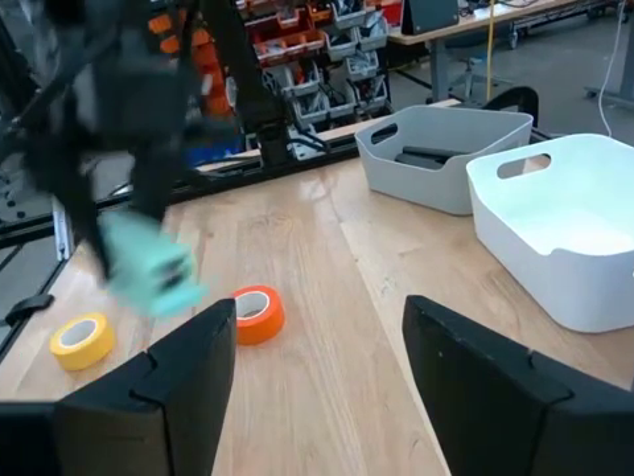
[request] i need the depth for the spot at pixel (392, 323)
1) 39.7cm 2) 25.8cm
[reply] 1)
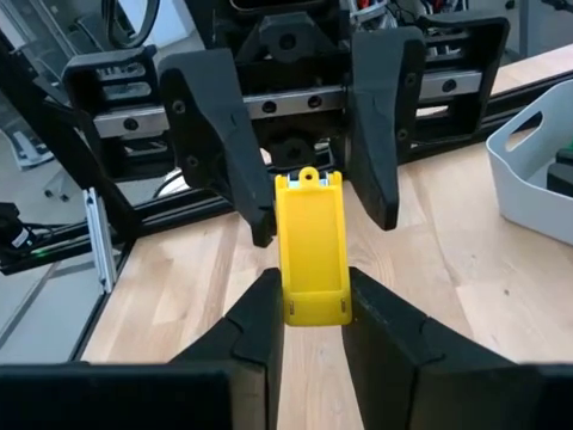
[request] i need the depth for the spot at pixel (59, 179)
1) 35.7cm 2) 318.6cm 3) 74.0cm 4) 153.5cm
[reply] 2)
